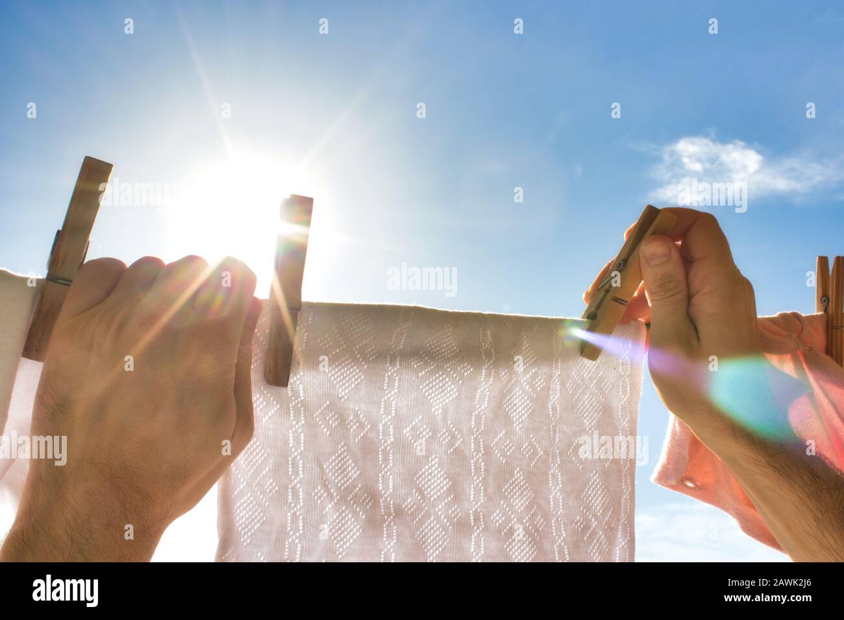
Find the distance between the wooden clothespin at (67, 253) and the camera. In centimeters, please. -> 24.6
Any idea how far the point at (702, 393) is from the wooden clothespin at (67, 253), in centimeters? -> 24.5
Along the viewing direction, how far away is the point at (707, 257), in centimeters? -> 28.0
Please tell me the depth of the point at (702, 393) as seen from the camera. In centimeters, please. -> 28.2
